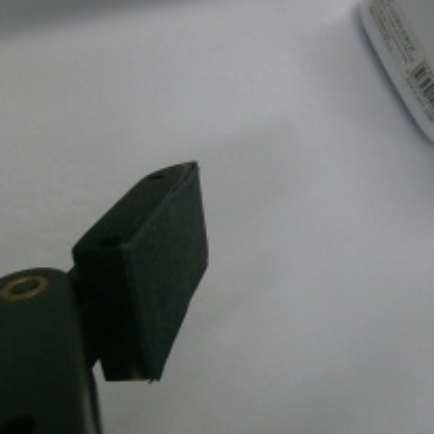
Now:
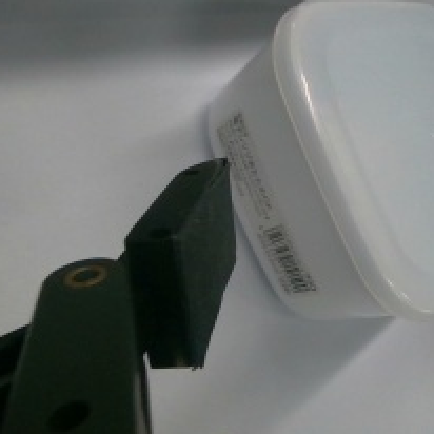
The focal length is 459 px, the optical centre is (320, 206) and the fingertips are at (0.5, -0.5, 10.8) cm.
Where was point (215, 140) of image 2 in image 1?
[367, 18]
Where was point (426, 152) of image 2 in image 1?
out of view
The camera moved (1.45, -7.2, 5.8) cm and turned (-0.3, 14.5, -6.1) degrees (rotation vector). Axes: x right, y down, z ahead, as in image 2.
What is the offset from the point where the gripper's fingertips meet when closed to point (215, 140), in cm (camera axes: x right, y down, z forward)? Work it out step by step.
Same point in image 1: (367, 18)
Lens distortion: small
Corrected for the turn = (367, 18) rotated by (0.3, -14.5, 6.1) degrees = (270, 15)
Shift in y = 15 - 140 = -125 px
Pixels from centre = 15 - 206 = -191 px
Depth = (focal length · move down - pixels from centre · move ahead) / shift = (459 · (-7.2) - (-191) · 5.8) / (-125) = (-3304.8 - (-1107.8)) / (-125) = -2197 / (-125) = 17.6 cm
Right of the camera = (x - centre x) · depth / focal length = (215 - 320) · 17.6 / 459 = -4.0 cm
Down from the camera = (y - centre y) · depth / focal length = (140 - 206) · 17.6 / 459 = -2.5 cm
From the fingertips = (right, down, depth) - fingertips = (-4.0, -2.5, 17.6) - (0.5, -0.5, 10.8) = (-4.5, -2.0, 6.8) cm
Between the fingers? no
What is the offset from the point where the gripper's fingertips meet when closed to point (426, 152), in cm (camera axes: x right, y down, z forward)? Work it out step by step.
Same point in image 1: out of view, so can't triangulate
Estimated depth ≈ 16.7 cm
Right of the camera = (x - centre x) · depth / focal length = (426 - 320) · 16.7 / 459 = 3.9 cm
Down from the camera = (y - centre y) · depth / focal length = (152 - 206) · 16.7 / 459 = -2.0 cm
From the fingertips = (right, down, depth) - fingertips = (3.9, -2.0, 16.7) - (0.5, -0.5, 10.8) = (3.4, -1.5, 5.9) cm
Between the fingers? no
